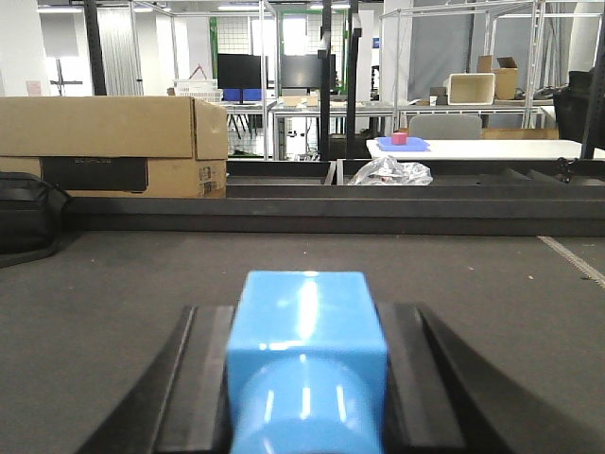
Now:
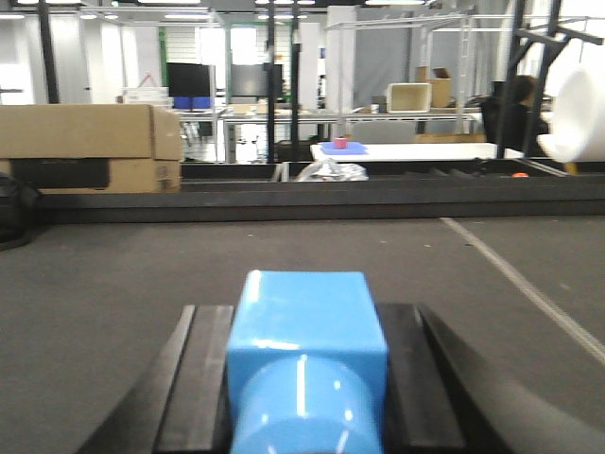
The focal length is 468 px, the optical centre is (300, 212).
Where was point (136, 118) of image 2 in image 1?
[177, 113]
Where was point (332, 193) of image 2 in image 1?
[401, 203]
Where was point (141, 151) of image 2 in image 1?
[182, 150]
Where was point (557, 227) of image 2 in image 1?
out of view
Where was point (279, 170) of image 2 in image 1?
[333, 169]
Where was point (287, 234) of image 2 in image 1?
[348, 251]
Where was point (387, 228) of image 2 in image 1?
[470, 248]
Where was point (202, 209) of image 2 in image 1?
[249, 218]
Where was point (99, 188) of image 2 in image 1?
[136, 191]
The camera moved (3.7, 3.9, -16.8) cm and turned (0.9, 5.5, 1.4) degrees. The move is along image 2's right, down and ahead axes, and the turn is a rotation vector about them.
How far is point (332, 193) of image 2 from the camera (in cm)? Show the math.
Same point in image 1: (401, 203)
Lens distortion: small
Without the rotation = (401, 203) rotated by (-0.9, -5.5, -1.4) degrees = (355, 209)
Shift in x = 355 − 332 = 23 px
Pixels from centre = 355 − 300 = 55 px
Depth = (focal length × move right − pixels from centre × move ahead) ÷ shift = (468 × 3.7 − 55 × (-16.8)) ÷ 23 = (1731.6 − (-924)) ÷ 23 = 2655.6 ÷ 23 = 115.5 cm
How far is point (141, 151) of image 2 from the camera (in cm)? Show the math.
Same point in image 1: (182, 150)
Lens distortion: small
Without the rotation = (182, 150) rotated by (-0.9, -5.5, -1.4) degrees = (132, 159)
Shift in x = 132 − 141 = -9 px, too small to triangulate
Depth ≈ 112.6 cm
